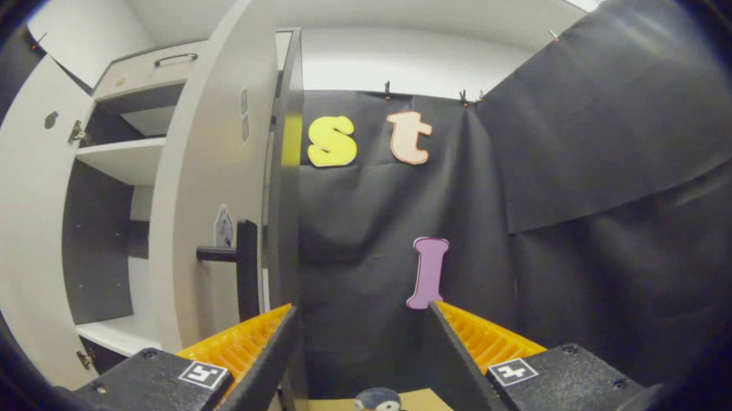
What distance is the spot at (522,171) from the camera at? Around 844 mm.
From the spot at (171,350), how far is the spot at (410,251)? It comes to 846 mm.
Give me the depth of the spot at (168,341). About 93 mm from the camera.
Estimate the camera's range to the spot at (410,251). 893 mm from the camera.
